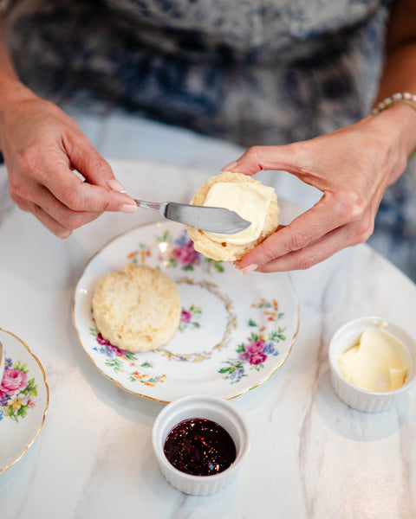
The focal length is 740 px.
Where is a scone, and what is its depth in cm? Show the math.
Location: (243, 205)
Endpoints: (211, 258), (256, 180)
Span in pixels = √((256 - 211)² + (258 - 180)²) = 90 px
Physical span ≈ 6.4 cm
Depth = focal length × physical span / span in pixels = 740 × 6.4 / 90 = 52.6 cm
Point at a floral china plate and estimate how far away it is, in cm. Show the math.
Location: (208, 325)
Endpoints: (76, 292), (293, 342)
Span in pixels = √((293 - 76)² + (342 - 292)²) = 223 px
Physical span ≈ 17.1 cm
Depth = focal length × physical span / span in pixels = 740 × 17.1 / 223 = 56.7 cm
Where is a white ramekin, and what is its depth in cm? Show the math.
Location: (207, 413)
Endpoints: (195, 495), (204, 394)
Span in pixels = √((204 - 195)² + (495 - 394)²) = 101 px
Physical span ≈ 6.5 cm
Depth = focal length × physical span / span in pixels = 740 × 6.5 / 101 = 47.6 cm
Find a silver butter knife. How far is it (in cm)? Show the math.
Location: (198, 216)
Endpoints: (134, 201), (248, 226)
Span in pixels = √((248 - 134)² + (226 - 201)²) = 117 px
Physical span ≈ 8.1 cm
Depth = focal length × physical span / span in pixels = 740 × 8.1 / 117 = 51.2 cm
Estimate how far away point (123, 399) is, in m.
0.525
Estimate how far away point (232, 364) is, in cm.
54.3
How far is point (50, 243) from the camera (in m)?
0.628
